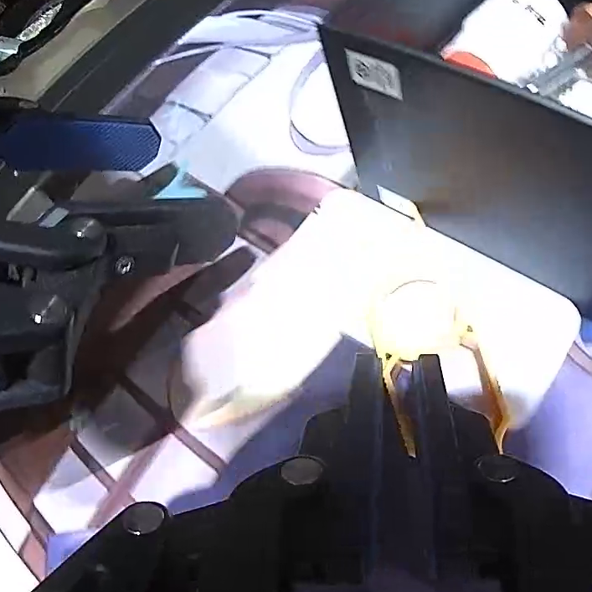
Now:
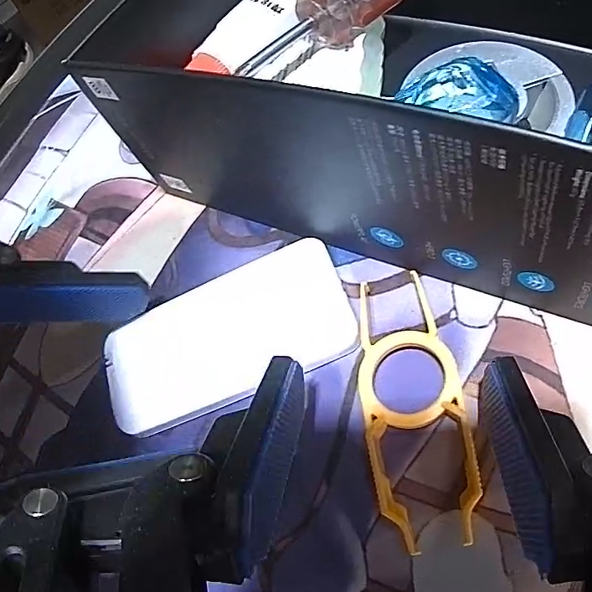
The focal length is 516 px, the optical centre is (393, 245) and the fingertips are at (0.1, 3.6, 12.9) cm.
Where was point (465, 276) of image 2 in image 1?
out of view
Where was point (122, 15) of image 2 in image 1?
out of view
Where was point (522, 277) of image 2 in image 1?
out of view
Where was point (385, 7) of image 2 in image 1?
out of view
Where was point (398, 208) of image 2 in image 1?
out of view
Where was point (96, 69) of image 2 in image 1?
[370, 46]
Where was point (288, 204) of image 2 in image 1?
[545, 257]
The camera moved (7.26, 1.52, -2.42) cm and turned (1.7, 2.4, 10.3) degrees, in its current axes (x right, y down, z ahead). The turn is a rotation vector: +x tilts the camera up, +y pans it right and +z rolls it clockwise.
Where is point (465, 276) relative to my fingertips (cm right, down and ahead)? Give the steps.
Match in image 1: out of view, so can't triangulate
Depth: about 14.4 cm
Right of the camera = (x - centre x) * depth / focal length = (465 - 393) * 14.4 / 516 = 2.0 cm
Down from the camera = (y - centre y) * depth / focal length = (276 - 245) * 14.4 / 516 = 0.9 cm
From the fingertips = (right, down, depth) - fingertips = (2.0, 0.9, 14.4) - (0.1, 3.6, 12.9) = (1.9, -2.7, 1.5) cm
Between the fingers? no
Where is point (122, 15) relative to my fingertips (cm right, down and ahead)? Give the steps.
Match in image 1: out of view, so can't triangulate
Depth: about 14.1 cm
Right of the camera: about -9.0 cm
Down from the camera: about -7.6 cm
From the fingertips = (right, down, depth) - fingertips = (-9.0, -7.6, 14.1) - (0.1, 3.6, 12.9) = (-9.1, -11.2, 1.2) cm
Between the fingers? no
